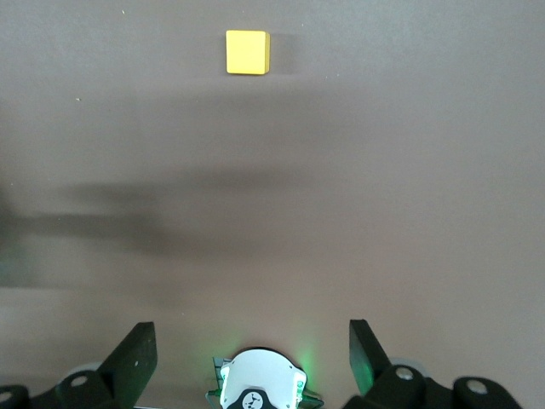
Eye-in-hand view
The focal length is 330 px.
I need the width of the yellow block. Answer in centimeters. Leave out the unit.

5.6

